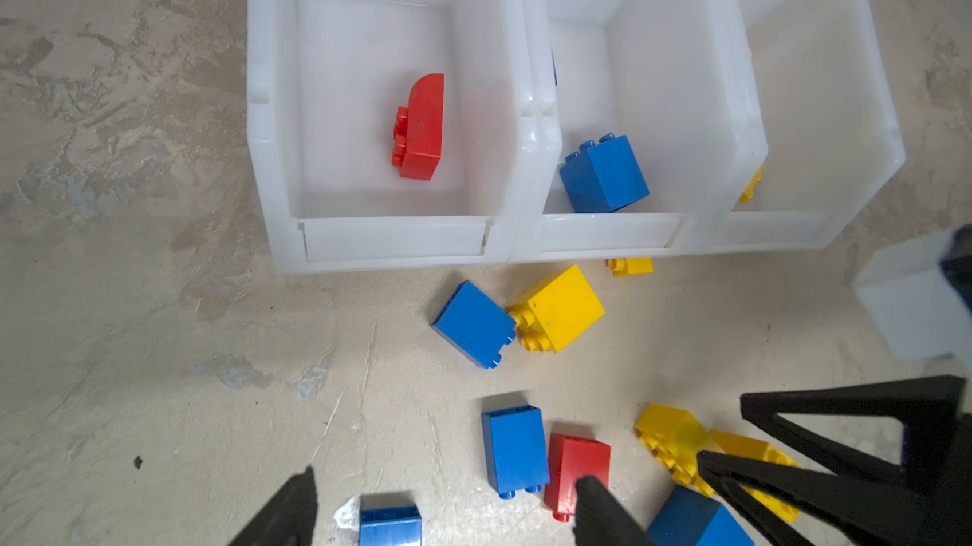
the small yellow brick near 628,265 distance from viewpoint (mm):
251
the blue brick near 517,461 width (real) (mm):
34
